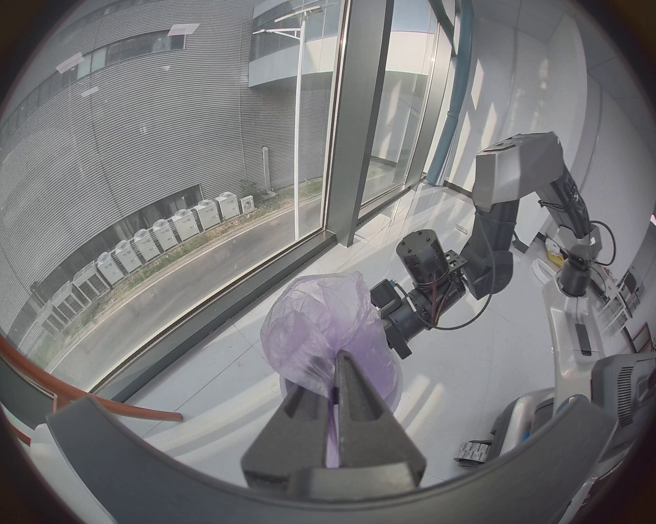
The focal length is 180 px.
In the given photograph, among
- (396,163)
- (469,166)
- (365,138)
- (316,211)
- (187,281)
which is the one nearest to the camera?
(187,281)

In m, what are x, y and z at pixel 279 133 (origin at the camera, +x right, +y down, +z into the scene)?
(-0.150, -0.403, 0.470)

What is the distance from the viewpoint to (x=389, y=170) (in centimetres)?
129.7

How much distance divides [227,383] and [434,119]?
2425mm

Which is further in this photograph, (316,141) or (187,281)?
(316,141)

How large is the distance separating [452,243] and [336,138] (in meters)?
1.046

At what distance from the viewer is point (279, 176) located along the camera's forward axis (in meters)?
0.561

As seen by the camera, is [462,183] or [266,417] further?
[462,183]

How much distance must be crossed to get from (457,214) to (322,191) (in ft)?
5.172

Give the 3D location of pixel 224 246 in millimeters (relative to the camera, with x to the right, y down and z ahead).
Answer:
(-327, -51, 518)

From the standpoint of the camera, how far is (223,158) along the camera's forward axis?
383mm

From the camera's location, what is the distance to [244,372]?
0.451m

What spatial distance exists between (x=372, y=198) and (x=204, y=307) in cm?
123.7

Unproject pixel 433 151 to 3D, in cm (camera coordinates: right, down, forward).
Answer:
(148.4, -156.2, 202.4)

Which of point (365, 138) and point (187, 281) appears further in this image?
point (365, 138)

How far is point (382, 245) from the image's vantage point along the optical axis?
3.245 feet

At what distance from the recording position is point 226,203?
1.497 ft

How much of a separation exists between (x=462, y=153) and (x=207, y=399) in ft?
11.314

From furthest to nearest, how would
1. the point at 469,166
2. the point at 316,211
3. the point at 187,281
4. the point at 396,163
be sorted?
the point at 469,166 → the point at 396,163 → the point at 316,211 → the point at 187,281

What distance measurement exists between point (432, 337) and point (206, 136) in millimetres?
949

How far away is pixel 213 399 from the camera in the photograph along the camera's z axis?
1.227 feet

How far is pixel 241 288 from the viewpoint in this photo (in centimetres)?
61.3

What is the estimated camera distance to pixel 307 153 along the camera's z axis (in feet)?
1.976
